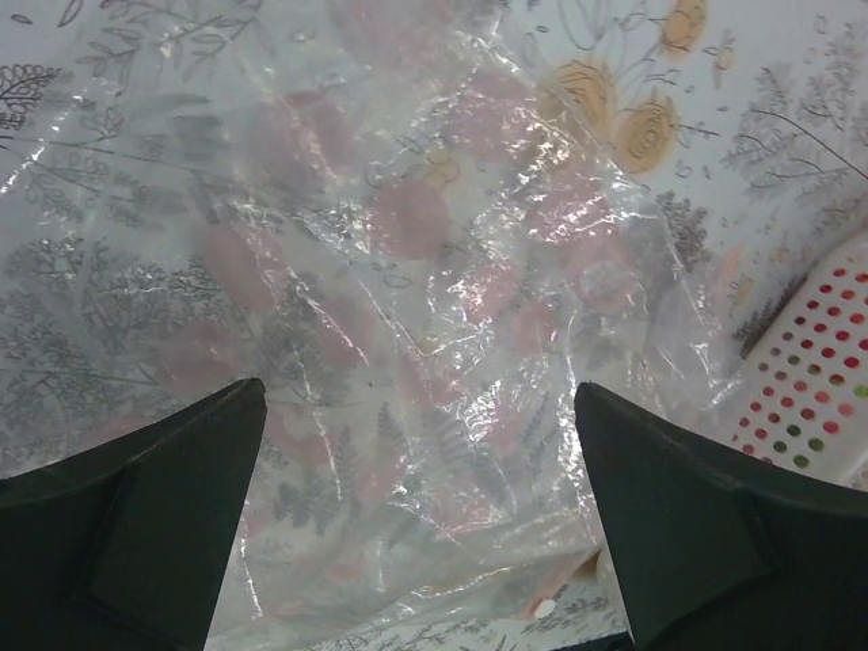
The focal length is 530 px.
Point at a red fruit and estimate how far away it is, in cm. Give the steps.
Position in the image: (242, 257)
Edge pixels: (201, 252), (286, 280)
Apparent size = sqrt((286 - 201)^2 + (280 - 252)^2) = 89 px
Real size ≈ 2.6 cm
Distance = focal length * real size / apparent size = 530 * 2.6 / 89 = 15.5 cm
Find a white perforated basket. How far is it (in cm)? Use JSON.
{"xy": [803, 423], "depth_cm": 28.6}
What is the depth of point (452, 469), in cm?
25.3
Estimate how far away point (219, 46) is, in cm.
12.6
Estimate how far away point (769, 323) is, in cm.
33.4
